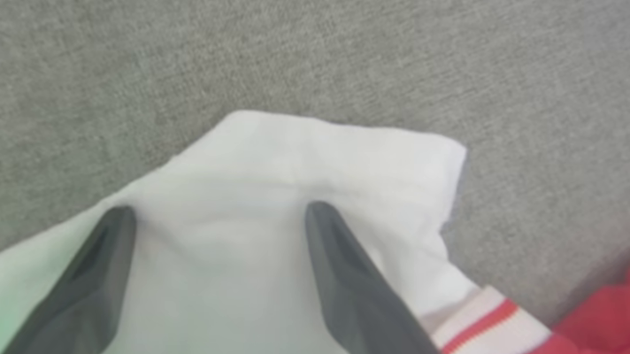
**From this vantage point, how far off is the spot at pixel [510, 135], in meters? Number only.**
0.138

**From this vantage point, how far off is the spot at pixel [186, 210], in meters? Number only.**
0.102

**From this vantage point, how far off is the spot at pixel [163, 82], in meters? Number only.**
0.103

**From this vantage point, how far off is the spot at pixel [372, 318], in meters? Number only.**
0.076

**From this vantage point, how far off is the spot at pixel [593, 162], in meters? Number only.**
0.149

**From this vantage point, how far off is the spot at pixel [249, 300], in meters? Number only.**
0.106

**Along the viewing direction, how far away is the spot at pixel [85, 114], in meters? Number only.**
0.096

